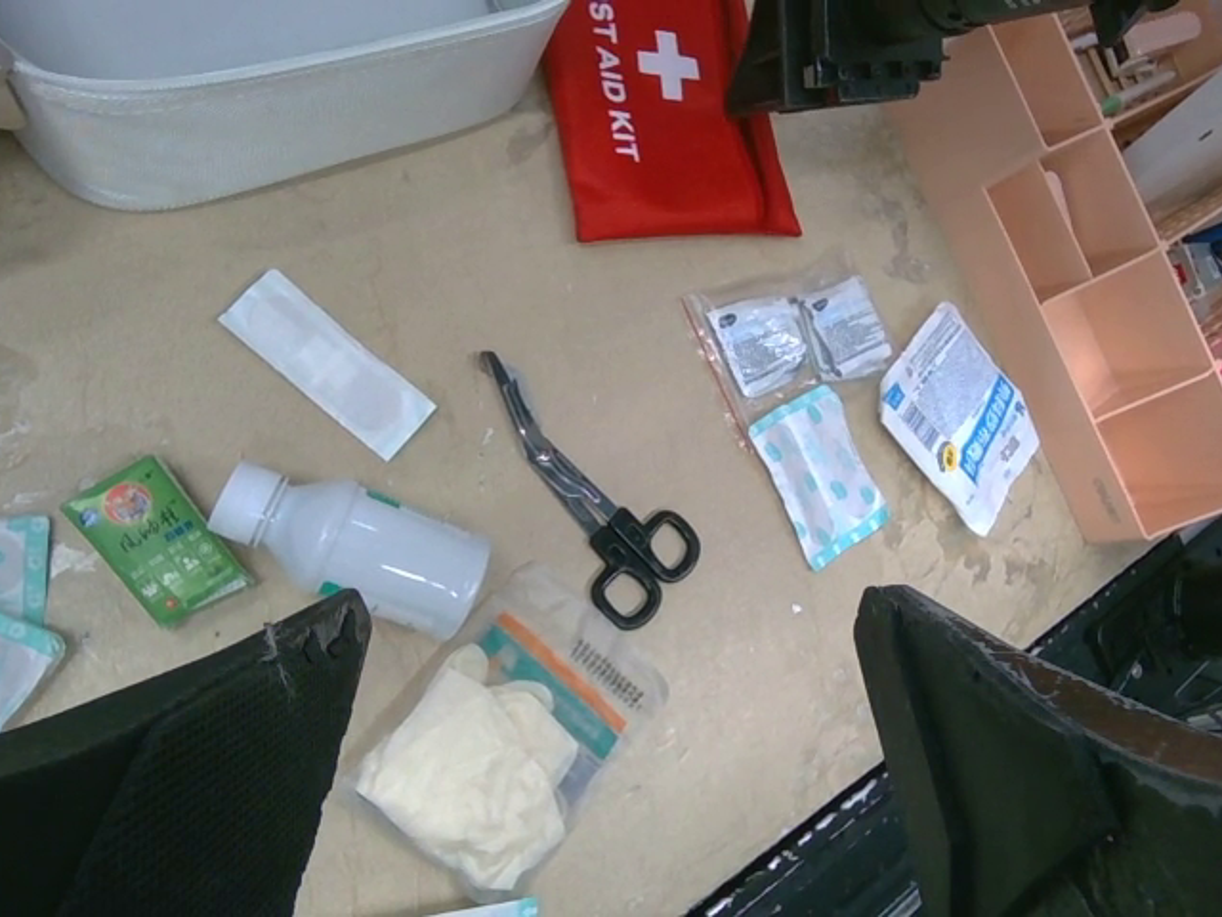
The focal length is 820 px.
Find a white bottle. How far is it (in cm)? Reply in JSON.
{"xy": [346, 539], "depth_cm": 30.3}
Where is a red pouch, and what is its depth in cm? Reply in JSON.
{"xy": [673, 163], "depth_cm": 42.4}
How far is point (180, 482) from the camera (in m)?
0.32
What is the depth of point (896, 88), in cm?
38.7
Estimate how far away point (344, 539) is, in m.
0.30
